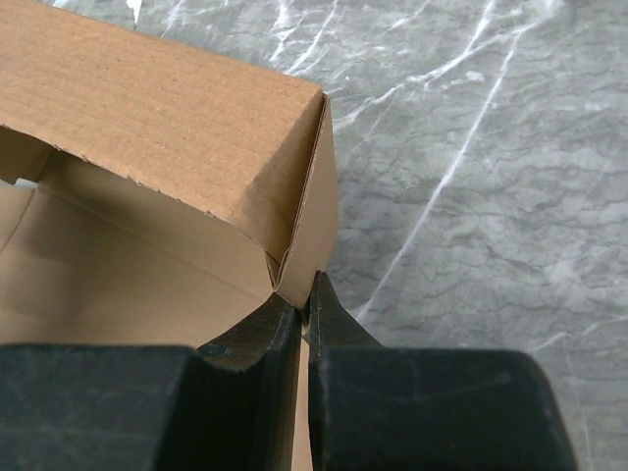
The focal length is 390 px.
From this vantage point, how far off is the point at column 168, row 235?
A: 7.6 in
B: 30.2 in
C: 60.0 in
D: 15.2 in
A
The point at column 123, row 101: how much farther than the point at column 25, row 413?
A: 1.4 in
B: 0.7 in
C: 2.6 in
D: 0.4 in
C
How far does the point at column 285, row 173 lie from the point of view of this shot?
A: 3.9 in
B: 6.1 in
A
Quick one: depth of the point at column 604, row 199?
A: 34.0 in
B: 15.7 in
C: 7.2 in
C
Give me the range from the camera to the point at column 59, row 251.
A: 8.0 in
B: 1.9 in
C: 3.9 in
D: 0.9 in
A
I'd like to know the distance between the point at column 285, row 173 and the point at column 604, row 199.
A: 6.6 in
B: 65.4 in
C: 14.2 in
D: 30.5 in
A
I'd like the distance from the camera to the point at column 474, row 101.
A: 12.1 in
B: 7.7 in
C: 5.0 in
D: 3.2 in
B
